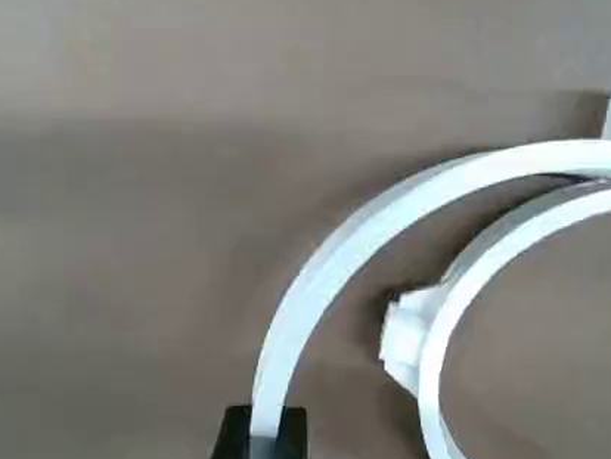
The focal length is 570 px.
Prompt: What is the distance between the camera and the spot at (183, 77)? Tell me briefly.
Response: 16.4 centimetres, roughly.

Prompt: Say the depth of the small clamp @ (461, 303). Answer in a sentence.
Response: That's 14.9 centimetres.

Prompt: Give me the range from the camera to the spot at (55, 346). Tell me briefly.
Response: 18.4 centimetres or so.

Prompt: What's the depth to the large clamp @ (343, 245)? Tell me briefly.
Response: Somewhere near 13.7 centimetres.

